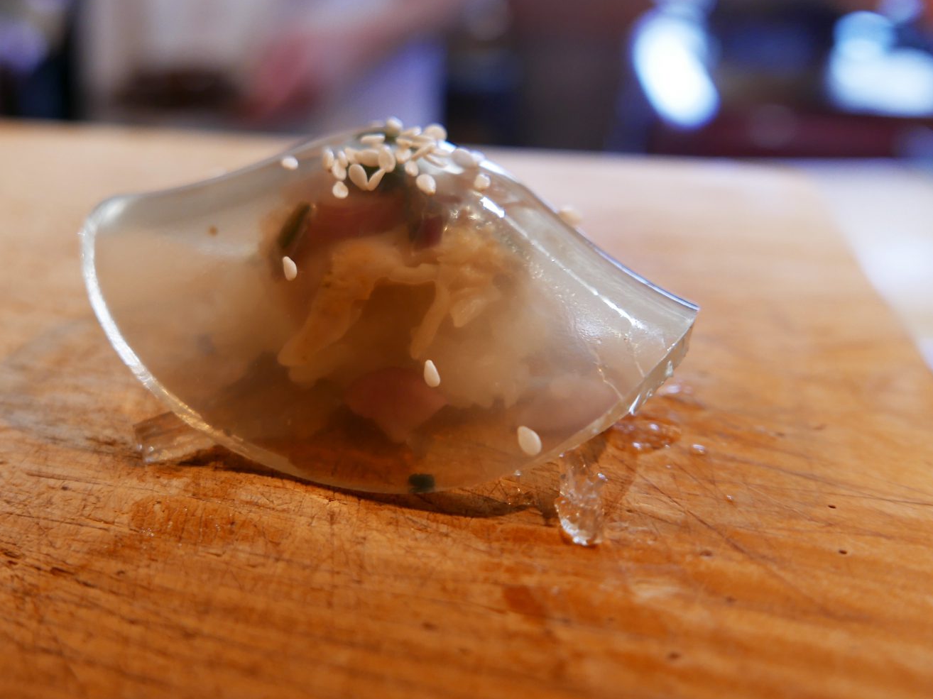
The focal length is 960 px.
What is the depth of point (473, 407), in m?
0.100
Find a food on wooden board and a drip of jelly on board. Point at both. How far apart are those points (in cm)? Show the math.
Food on wooden board: pixel (378, 312), depth ≈ 10.1 cm
Drip of jelly on board: pixel (580, 499), depth ≈ 9.9 cm
Gap in the image plane ≈ 2.8 cm
Depth gap = 10.1 − 9.9 = 0.2 cm
Distance = √(gap in the image plane² + depth gap²) = √(2.8² + 0.2²) = 2.8 cm
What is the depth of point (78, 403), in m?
0.116
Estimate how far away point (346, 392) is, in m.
0.103
